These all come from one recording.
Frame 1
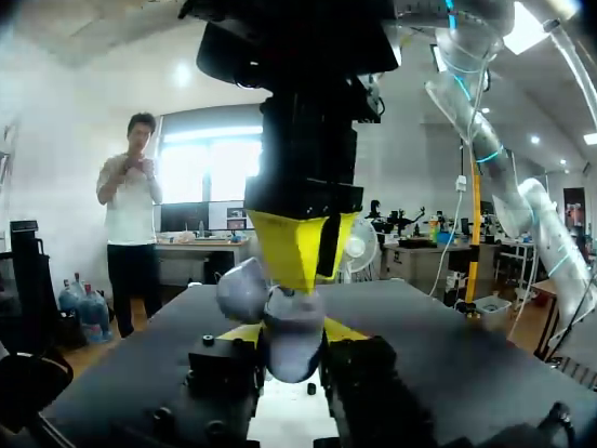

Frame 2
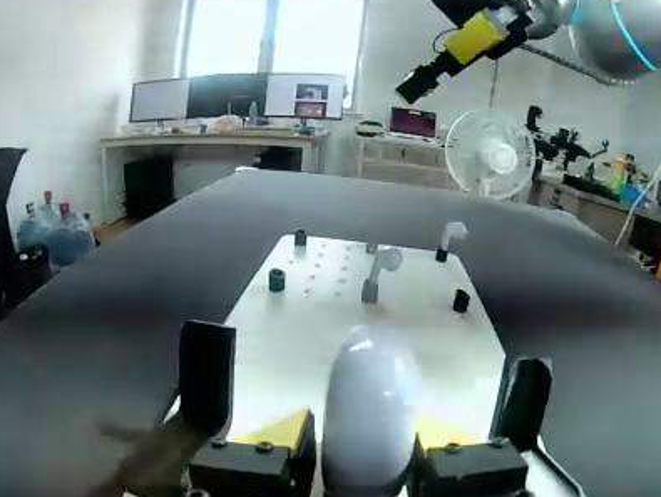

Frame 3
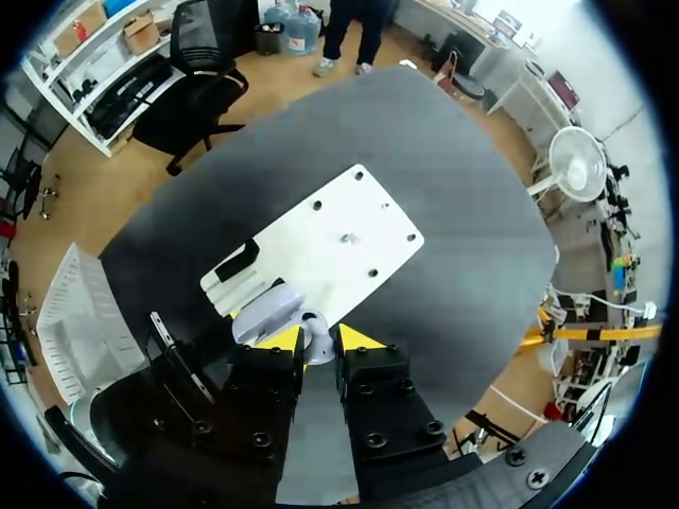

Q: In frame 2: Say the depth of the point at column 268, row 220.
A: Approx. 38.4 cm
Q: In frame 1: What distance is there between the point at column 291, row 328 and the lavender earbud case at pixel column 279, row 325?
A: Approx. 0.5 cm
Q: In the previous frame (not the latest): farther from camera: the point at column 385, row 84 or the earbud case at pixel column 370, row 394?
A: The point at column 385, row 84
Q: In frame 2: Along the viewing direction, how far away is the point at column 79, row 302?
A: Approx. 20.2 cm
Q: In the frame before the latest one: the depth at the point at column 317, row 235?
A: Approx. 34.7 cm
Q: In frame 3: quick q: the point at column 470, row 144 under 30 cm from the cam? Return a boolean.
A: False
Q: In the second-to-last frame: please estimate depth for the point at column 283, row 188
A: Approx. 53.8 cm
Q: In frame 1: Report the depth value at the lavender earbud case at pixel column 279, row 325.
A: Approx. 8.8 cm
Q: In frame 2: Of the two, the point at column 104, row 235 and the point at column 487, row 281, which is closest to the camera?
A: The point at column 487, row 281
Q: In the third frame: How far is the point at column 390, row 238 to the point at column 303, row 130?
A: Approx. 22.9 cm
